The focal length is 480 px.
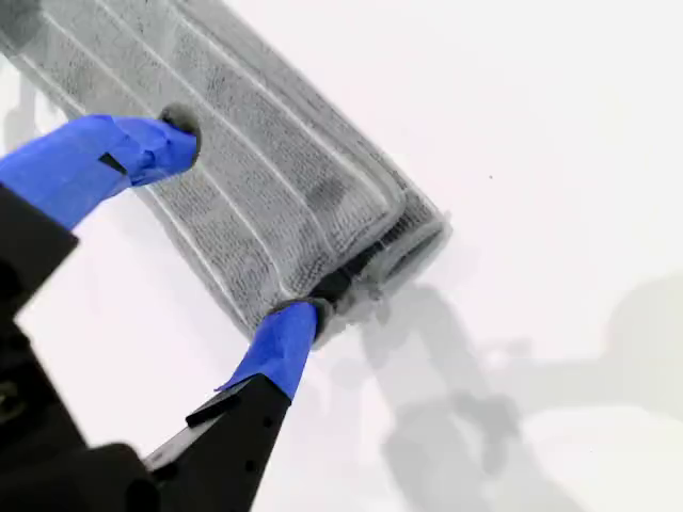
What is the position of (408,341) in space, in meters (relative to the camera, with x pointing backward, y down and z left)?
(-0.203, 0.036, -0.026)

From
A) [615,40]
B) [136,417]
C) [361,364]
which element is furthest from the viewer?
[136,417]

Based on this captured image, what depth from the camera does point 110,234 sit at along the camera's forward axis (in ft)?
0.966

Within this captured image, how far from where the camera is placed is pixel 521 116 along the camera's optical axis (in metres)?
0.169

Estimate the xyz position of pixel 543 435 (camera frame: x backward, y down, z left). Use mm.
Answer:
(-182, 68, -74)

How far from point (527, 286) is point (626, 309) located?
0.105 feet

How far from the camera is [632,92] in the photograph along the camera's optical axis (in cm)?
15.2

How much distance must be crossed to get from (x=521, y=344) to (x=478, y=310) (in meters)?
0.019

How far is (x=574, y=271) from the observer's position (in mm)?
168

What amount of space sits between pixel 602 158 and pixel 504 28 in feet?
0.184

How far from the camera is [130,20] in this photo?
0.246 meters

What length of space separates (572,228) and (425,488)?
0.409 feet

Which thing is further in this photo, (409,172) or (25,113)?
(25,113)

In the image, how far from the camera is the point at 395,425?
0.211m

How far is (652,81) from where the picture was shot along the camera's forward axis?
5.88 inches

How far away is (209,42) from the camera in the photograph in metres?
0.221
